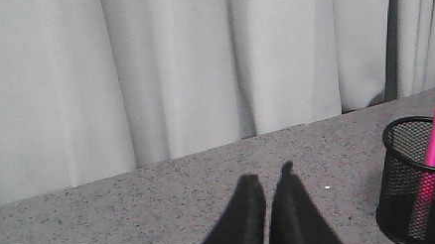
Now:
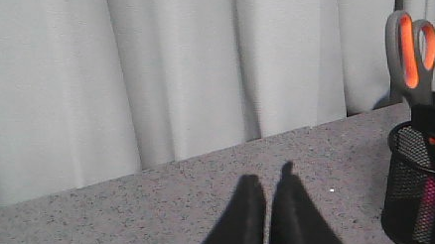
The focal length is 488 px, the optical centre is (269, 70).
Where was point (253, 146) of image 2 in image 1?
[249, 143]
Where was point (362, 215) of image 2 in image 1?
[358, 212]
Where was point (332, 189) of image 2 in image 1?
[327, 187]
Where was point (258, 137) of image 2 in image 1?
[253, 135]
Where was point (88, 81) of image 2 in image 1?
[83, 80]
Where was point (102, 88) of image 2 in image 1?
[97, 87]
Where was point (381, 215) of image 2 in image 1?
[376, 212]
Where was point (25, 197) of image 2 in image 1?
[19, 197]
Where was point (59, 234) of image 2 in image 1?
[54, 233]
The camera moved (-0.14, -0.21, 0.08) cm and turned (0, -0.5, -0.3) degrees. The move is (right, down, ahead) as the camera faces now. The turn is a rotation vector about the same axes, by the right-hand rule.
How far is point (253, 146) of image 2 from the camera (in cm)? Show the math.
In image 1: (249, 143)
Lens distortion: small
Without the rotation = (249, 143) rotated by (0, 0.5, 0.3) degrees = (253, 143)
Parallax in y = 143 - 146 = -3 px, too small to triangulate
Estimated depth: about 61.3 cm
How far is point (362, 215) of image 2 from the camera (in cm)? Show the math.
In image 1: (358, 212)
Lens distortion: small
Without the rotation = (358, 212) rotated by (0, 0.5, 0.3) degrees = (362, 213)
Parallax in y = 213 - 215 = -2 px, too small to triangulate
Estimated depth: about 50.0 cm
